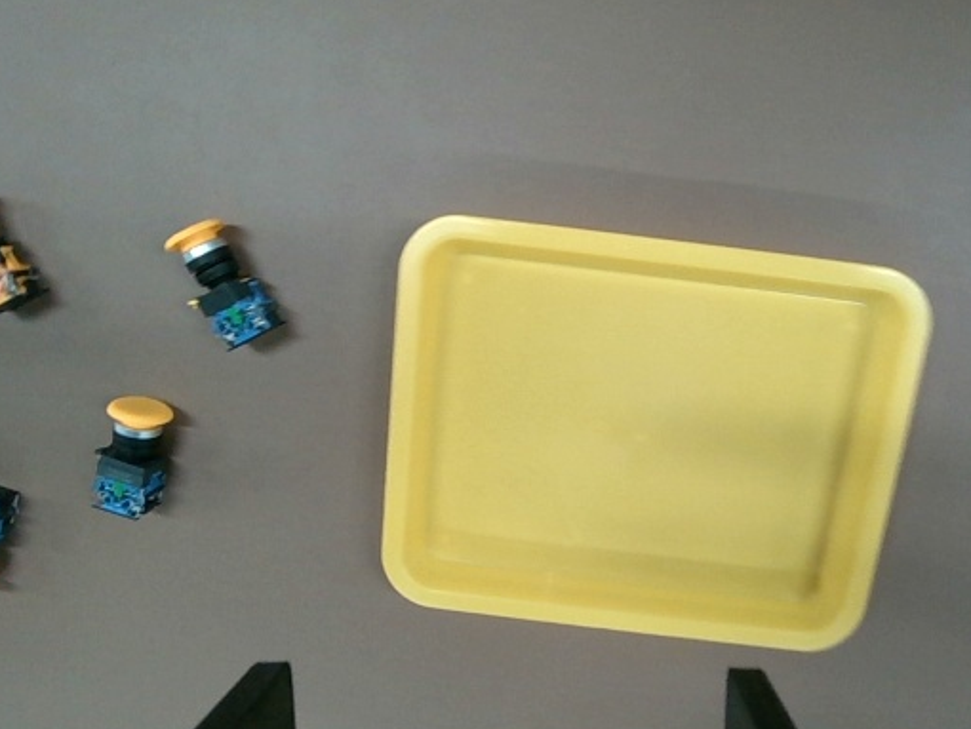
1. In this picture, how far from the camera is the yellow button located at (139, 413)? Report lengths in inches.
19.0 in
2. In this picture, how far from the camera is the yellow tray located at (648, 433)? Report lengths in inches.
19.9 in
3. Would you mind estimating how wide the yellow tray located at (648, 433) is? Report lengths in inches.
13.1 in
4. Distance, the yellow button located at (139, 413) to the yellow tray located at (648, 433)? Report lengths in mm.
338 mm
